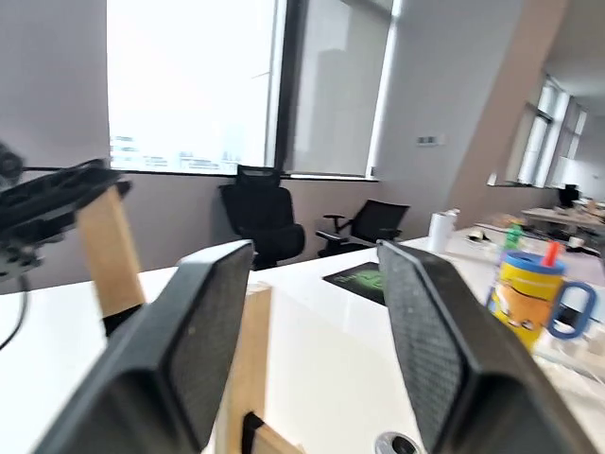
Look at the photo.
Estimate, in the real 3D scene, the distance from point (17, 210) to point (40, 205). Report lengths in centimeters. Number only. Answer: 1.3
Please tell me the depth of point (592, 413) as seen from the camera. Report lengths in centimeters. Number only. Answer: 40.8
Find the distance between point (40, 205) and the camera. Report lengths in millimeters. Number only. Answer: 184
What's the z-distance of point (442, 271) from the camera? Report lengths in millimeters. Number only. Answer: 70
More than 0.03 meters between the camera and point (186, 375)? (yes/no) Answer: Yes
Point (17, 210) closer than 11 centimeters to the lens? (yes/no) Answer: No
